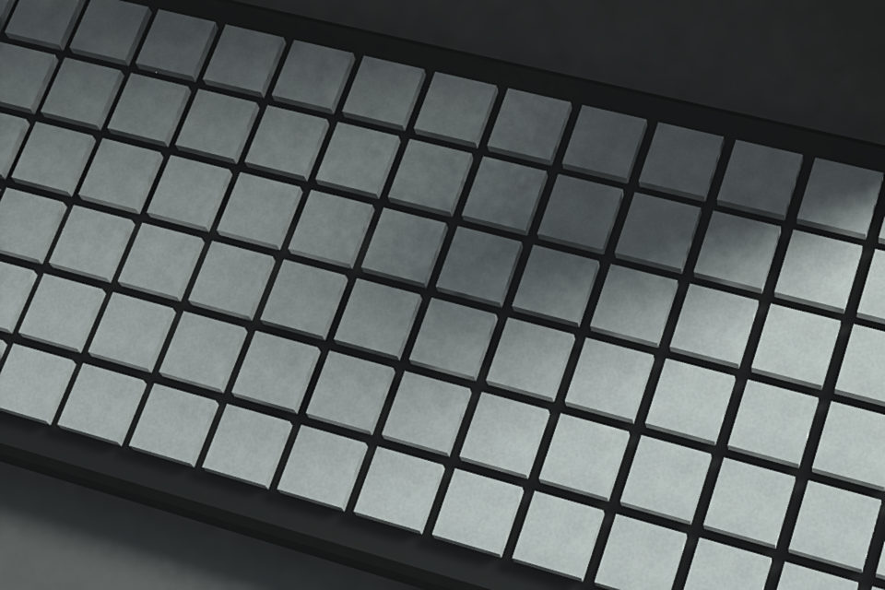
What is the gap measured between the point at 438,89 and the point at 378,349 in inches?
2.70

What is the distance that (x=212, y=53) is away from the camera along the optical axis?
512 mm

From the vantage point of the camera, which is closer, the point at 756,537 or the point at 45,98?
the point at 756,537

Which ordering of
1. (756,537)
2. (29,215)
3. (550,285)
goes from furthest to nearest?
(29,215) > (550,285) > (756,537)

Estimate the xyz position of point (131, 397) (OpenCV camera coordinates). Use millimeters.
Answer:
(-73, 24, 476)

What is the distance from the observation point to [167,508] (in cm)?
47.5

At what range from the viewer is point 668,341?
462 mm

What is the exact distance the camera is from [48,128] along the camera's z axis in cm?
50.9

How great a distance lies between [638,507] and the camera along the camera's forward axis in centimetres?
44.5

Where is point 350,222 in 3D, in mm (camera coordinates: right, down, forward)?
(-22, -17, 484)

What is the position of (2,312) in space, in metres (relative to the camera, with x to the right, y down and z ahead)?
(-0.107, 0.004, 0.491)

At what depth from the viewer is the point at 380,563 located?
0.454 meters

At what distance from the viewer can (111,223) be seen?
49.5 centimetres

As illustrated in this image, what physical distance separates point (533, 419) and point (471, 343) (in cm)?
2.4

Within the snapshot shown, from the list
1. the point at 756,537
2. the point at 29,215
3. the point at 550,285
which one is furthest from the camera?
the point at 29,215

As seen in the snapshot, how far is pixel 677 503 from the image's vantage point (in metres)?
0.443

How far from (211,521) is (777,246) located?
14.6 centimetres

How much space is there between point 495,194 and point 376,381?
0.175 feet

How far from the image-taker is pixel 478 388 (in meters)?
0.465

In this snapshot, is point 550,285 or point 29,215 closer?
point 550,285

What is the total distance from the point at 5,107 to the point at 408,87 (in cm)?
10.6

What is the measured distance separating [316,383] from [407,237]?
0.041 m

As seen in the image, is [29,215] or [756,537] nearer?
[756,537]
